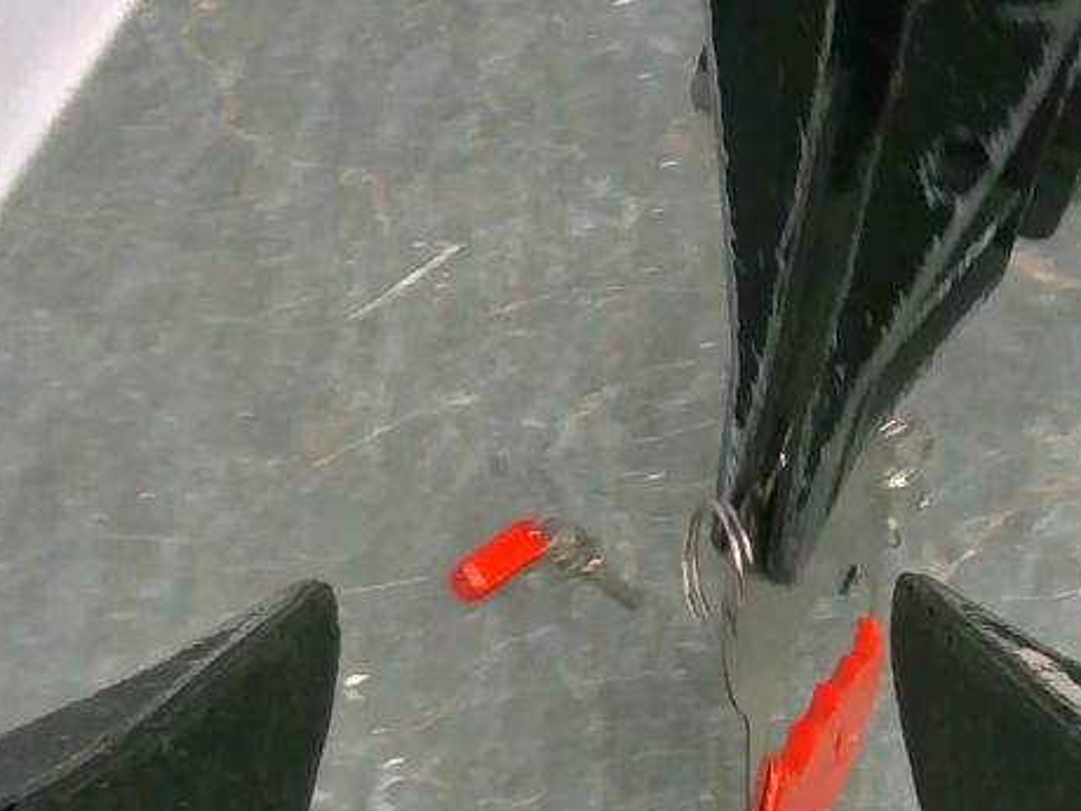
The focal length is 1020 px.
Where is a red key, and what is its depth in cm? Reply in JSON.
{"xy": [513, 551], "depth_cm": 45.2}
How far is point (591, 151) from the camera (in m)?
0.564
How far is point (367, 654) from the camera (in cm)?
44.6
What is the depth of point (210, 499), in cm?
50.5
